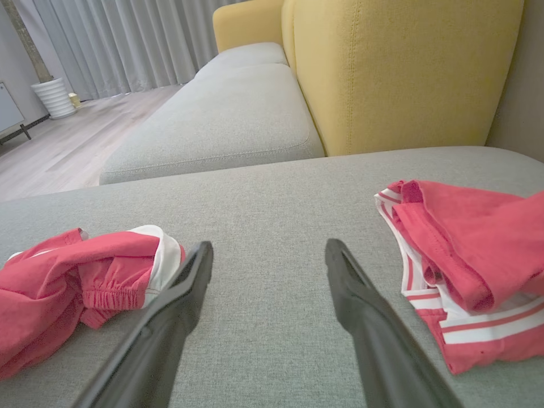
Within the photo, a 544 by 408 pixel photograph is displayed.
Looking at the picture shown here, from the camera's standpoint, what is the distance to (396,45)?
47.8cm

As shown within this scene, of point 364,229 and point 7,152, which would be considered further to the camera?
point 7,152

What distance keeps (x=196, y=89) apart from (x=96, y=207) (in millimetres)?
838

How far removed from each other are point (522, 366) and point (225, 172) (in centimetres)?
41.9

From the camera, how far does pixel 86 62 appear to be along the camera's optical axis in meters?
3.509

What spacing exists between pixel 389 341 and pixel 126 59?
169.24 inches

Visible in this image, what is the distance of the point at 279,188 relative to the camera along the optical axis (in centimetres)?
39.0

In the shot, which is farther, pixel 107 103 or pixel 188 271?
pixel 107 103

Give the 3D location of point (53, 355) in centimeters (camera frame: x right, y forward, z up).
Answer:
(-18.7, 21.8, -12.9)

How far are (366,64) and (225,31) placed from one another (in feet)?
8.378

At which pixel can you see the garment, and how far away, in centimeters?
[33, 294], 20.5 centimeters

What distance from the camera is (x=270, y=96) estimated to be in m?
0.901

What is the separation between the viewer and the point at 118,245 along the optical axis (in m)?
0.221

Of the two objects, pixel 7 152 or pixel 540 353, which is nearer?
pixel 540 353

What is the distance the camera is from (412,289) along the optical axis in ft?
0.734

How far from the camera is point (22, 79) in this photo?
281.4cm

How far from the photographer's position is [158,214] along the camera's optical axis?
1.213ft

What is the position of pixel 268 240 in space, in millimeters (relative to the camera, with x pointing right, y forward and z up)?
(-4, 297, -39)
